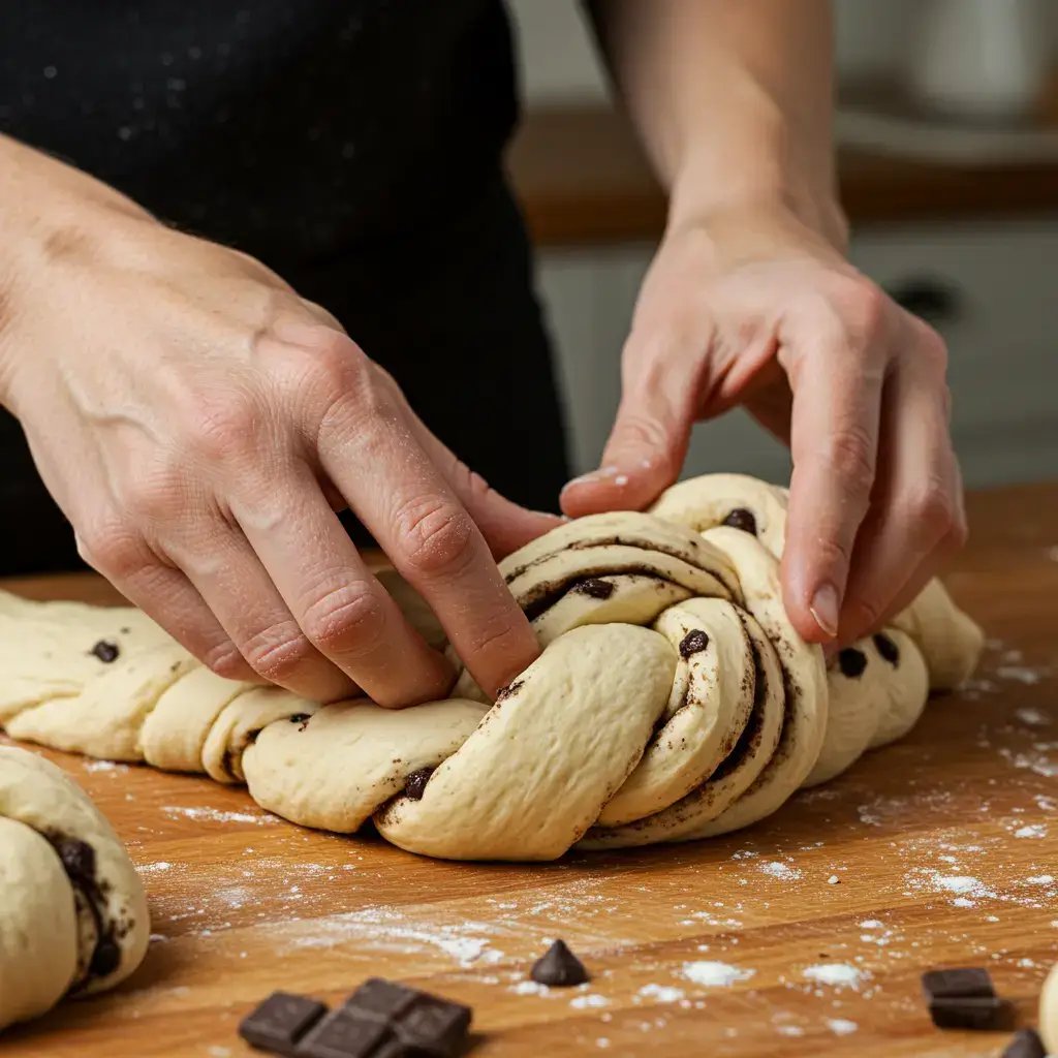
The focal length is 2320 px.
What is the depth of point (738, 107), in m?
0.831
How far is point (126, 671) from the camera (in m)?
0.726
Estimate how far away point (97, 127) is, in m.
0.829
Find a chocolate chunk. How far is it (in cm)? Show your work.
Position in the image: (970, 1013)
Edges: (929, 1010), (1009, 1014)
Apparent span = √((1009 - 929)² + (1014 - 1010)²) = 80 px
Real span ≈ 2.0 cm
Depth = focal length × real span / apparent span = 2320 × 2.0 / 80 = 58.0 cm
